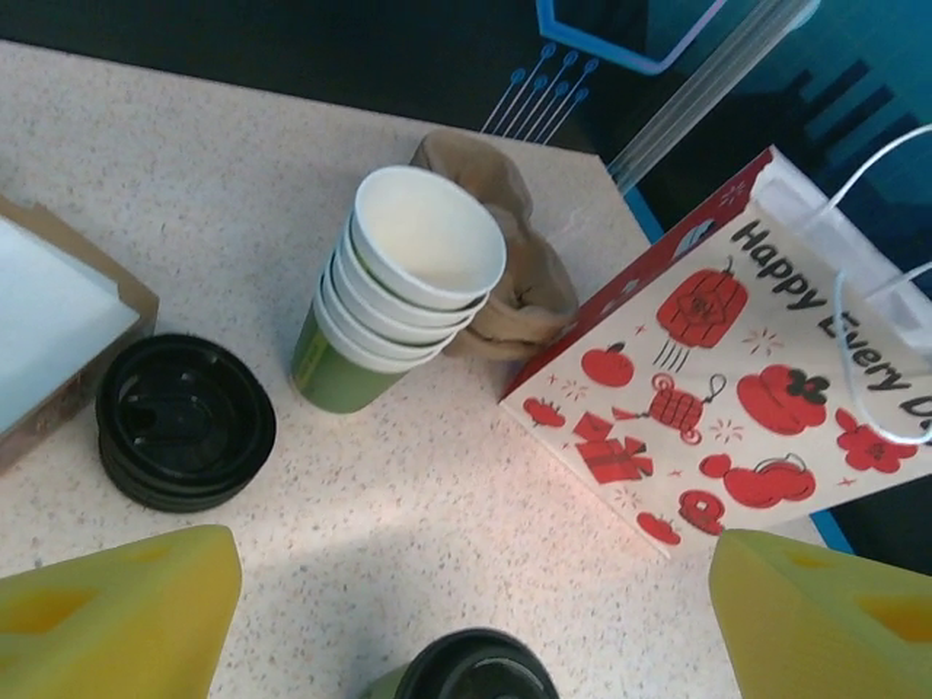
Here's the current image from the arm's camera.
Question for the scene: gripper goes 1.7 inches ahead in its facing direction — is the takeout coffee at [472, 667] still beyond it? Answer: Yes.
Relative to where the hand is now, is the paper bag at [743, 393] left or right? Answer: right
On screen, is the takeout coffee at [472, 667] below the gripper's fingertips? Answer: Yes.
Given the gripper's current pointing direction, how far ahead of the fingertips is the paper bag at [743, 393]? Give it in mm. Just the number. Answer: 267
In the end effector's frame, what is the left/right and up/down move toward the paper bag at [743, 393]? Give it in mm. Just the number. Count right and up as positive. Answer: 184, -131
